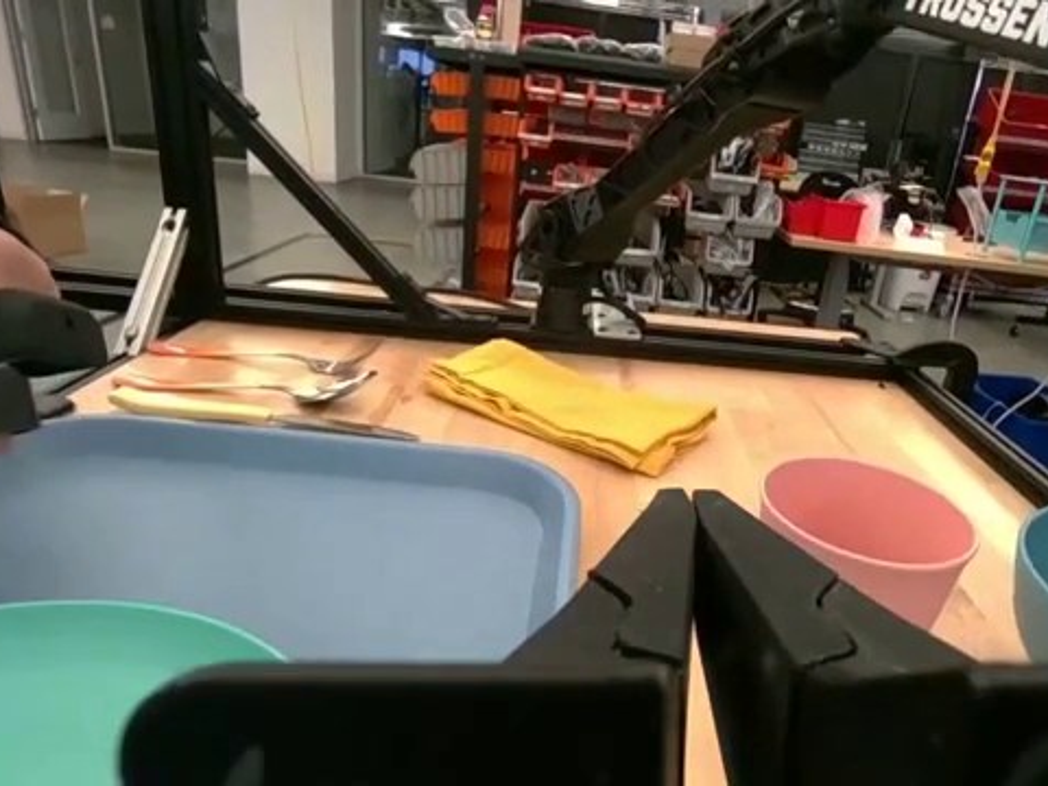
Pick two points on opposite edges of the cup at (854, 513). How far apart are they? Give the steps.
Actual size ~ 8.1 cm
Opposite edges: (778, 465), (957, 578)
Size in pixels = sqrt((957 - 778)**2 + (578 - 465)**2) = 212 px
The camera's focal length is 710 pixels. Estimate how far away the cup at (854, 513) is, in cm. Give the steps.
Depth = focal length * actual size / size in pixels = 710 * 8.1 / 212 = 27.1 cm
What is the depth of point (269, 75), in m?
4.52
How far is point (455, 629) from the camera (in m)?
0.34
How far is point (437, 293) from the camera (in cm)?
86.6
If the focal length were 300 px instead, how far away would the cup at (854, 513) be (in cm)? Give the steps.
Depth = focal length * actual size / size in pixels = 300 * 8.1 / 212 = 11.5 cm
